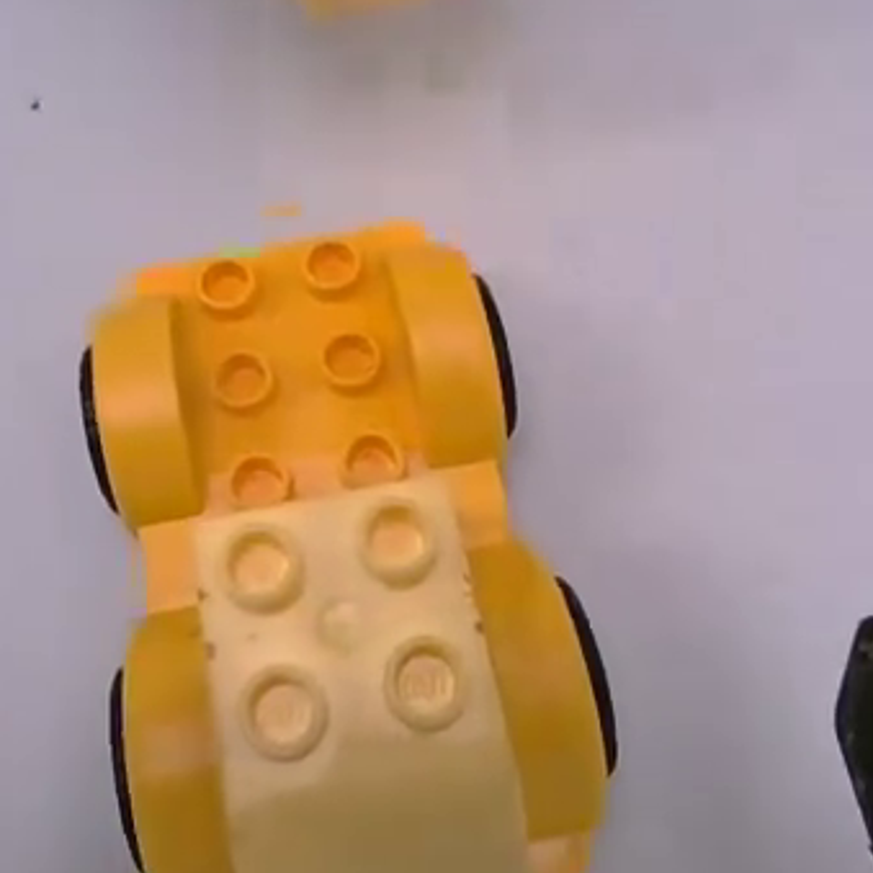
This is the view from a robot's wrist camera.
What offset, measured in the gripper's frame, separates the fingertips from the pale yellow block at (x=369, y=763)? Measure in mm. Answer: right: 2 millimetres, down: 19 millimetres, forward: 6 millimetres
